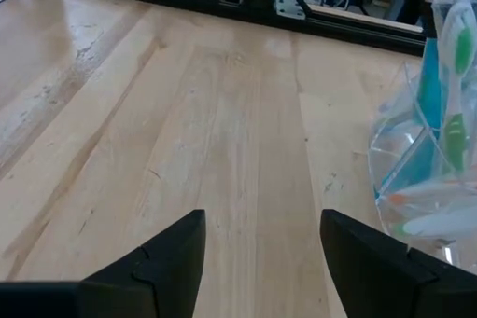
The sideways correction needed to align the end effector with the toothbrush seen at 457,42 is 4 inches right.
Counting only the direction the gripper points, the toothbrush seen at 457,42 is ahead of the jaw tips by 2 inches.
